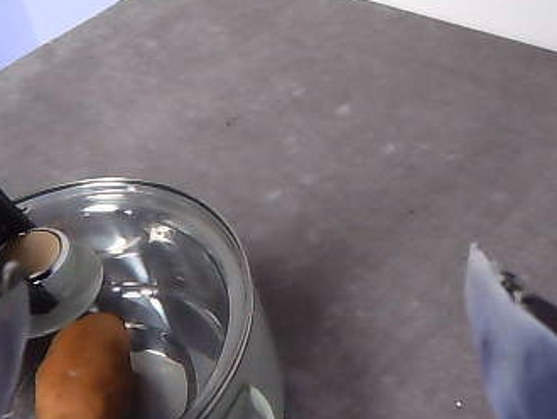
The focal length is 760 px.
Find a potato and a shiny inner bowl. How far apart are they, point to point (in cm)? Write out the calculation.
Potato: pixel (86, 372), depth ~ 46.1 cm
Shiny inner bowl: pixel (176, 271), depth ~ 54.1 cm
Offset across the image ~ 6.6 cm
Depth offset = 54.1 - 46.1 = 8.0 cm
Total distance = sqrt(offset across the image**2 + depth offset**2) = sqrt(6.6**2 + 8.0**2) = 10.4 cm
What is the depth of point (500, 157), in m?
0.702
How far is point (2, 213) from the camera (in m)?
0.429
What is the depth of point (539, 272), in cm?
59.5
